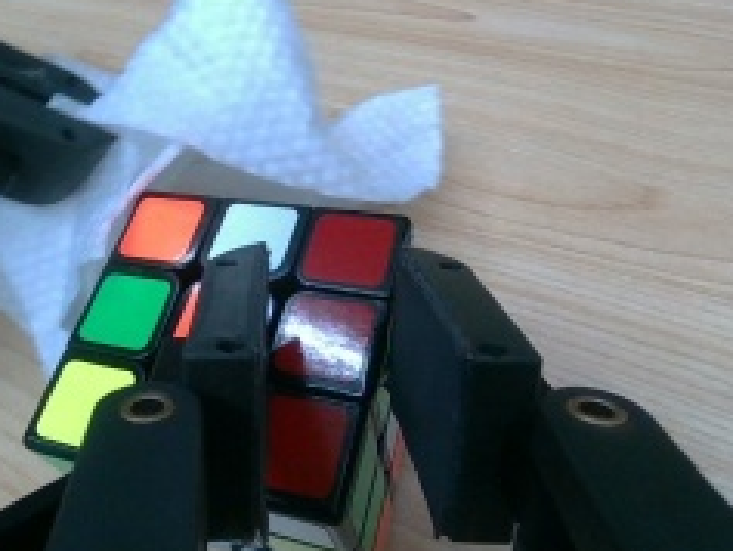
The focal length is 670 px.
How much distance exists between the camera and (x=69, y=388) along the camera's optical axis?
9.3cm

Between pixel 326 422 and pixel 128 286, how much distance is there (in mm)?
39

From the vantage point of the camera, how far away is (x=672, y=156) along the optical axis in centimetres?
19.7

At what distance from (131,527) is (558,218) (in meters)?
0.16

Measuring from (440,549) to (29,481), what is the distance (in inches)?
4.00

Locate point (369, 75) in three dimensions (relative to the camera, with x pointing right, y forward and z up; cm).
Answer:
(0.0, 23.0, 6.8)

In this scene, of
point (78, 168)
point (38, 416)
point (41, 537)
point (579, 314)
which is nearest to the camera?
point (41, 537)

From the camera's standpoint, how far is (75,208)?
0.13 m

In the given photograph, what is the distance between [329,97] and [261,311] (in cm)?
15.9

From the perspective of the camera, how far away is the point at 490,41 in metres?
0.23

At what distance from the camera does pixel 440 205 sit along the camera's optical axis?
0.20 metres

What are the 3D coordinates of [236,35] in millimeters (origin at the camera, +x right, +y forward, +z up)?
(-25, 129, 47)

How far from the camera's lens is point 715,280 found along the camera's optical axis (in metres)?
0.17

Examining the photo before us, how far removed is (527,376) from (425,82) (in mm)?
168

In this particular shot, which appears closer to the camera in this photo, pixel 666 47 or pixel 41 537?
pixel 41 537

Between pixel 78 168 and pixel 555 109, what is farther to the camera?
pixel 555 109

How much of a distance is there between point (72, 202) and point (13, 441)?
74 millimetres

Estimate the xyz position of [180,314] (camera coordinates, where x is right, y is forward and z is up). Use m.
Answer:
(-0.028, 0.099, -0.006)

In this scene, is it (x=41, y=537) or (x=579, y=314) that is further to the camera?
(x=579, y=314)

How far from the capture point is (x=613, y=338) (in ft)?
0.55

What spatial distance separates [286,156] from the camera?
134 millimetres

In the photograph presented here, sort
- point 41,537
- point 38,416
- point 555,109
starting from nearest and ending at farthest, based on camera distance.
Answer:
point 41,537 → point 38,416 → point 555,109

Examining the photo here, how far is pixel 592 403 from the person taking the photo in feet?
0.24
